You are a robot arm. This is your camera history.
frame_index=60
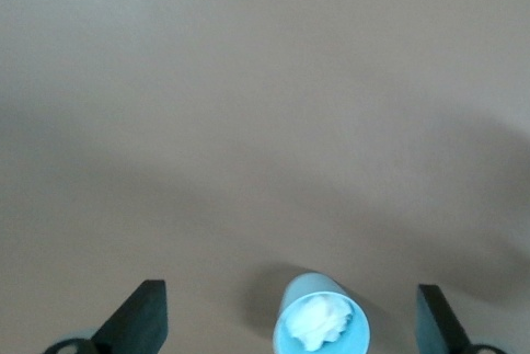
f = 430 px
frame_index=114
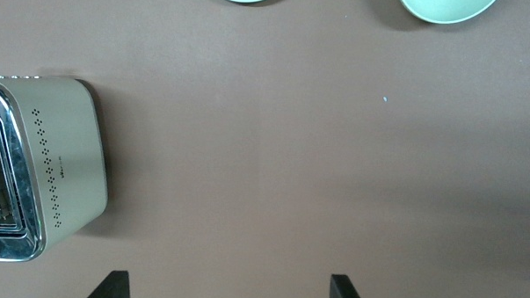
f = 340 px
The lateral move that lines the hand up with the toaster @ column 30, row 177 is 27.3cm to the left.
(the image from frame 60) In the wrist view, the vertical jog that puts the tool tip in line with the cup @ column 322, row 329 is 12.4cm down.
